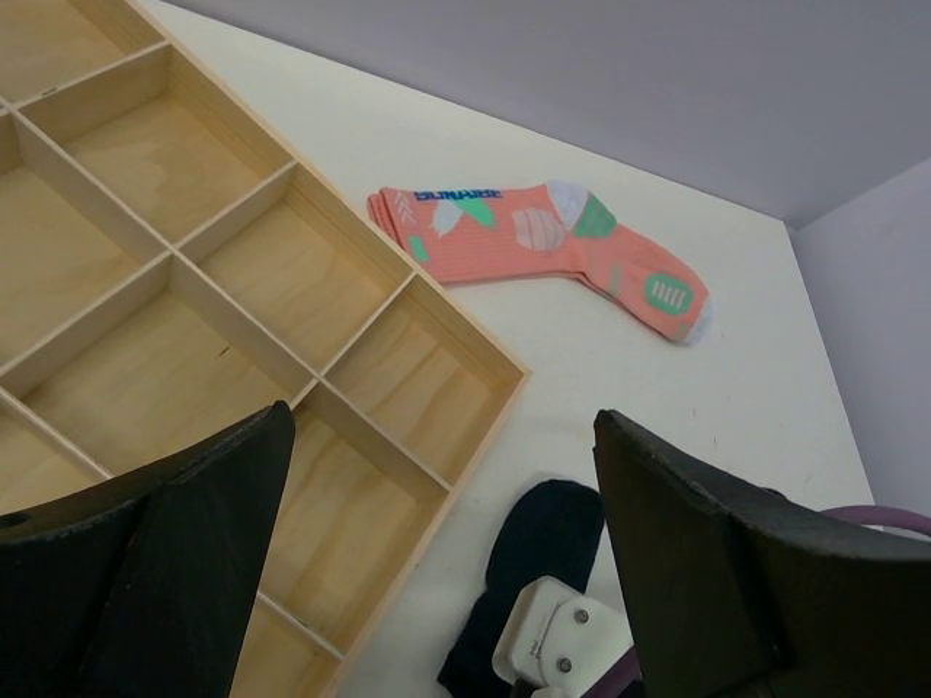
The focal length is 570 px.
Prompt: distance gripper fingertips→the fabric seen at (550, 229) in inches? Number only.
Response: 16.0

